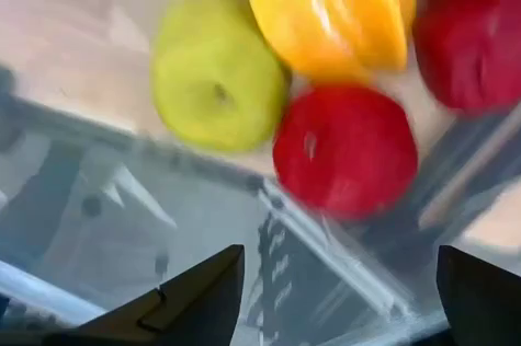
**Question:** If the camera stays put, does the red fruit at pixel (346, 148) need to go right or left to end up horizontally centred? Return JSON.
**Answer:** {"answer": "left"}

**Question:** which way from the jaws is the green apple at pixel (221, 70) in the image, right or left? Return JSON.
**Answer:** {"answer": "left"}

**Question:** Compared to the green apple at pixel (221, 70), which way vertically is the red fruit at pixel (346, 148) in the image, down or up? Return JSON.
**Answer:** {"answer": "down"}

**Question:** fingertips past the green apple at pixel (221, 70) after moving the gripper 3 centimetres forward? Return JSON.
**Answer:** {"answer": false}

